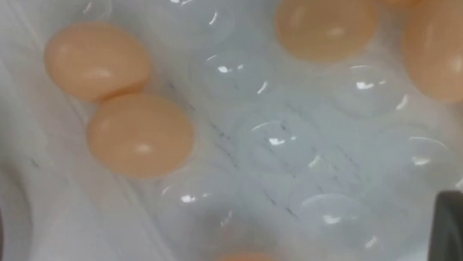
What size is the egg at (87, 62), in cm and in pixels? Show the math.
Actual span ≈ 5.2 cm
Edges: (49, 72), (146, 48)
Span in pixels = √((146 − 49)² + (72 − 48)²) = 100 px
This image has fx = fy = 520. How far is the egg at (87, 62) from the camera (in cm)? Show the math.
Depth = focal length × actual span ÷ span in pixels = 520 × 5.2 ÷ 100 = 27.0 cm
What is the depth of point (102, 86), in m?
0.273
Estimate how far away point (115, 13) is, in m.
0.311
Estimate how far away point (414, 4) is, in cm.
27.3
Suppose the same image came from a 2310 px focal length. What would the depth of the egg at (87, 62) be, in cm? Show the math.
Depth = focal length × actual span ÷ span in pixels = 2310 × 5.2 ÷ 100 = 120.1 cm
